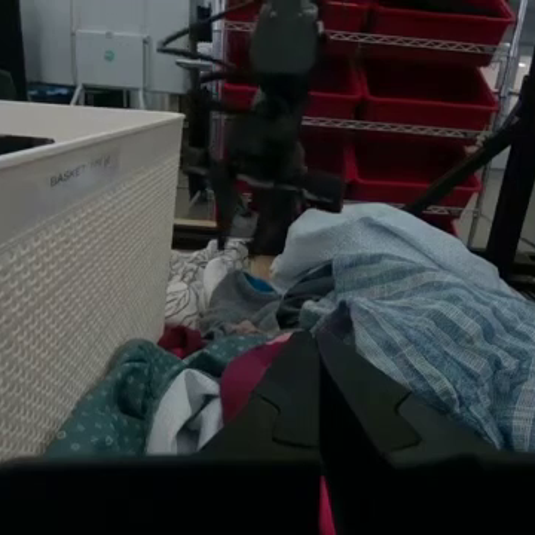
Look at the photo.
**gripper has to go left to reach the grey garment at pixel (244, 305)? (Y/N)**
Y

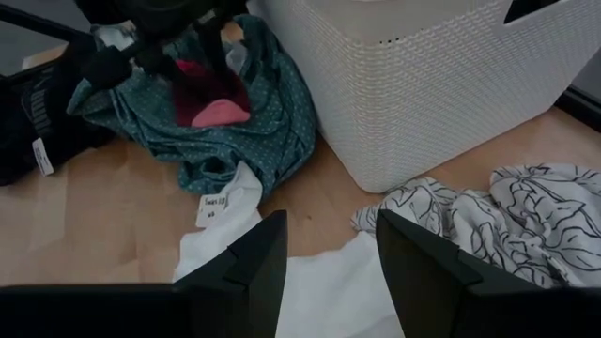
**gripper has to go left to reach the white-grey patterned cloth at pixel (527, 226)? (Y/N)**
N

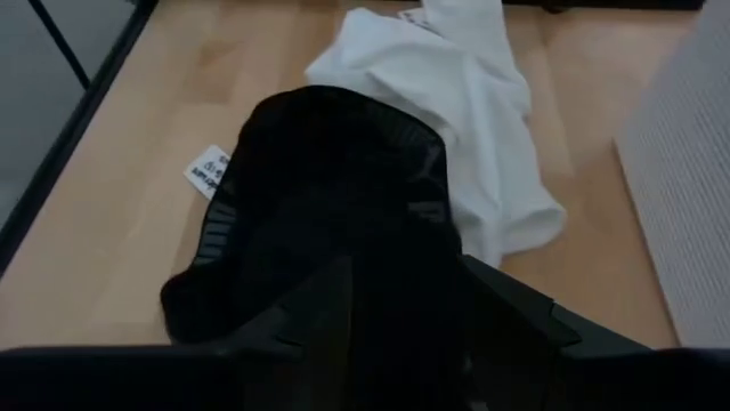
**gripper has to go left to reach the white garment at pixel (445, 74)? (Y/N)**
N

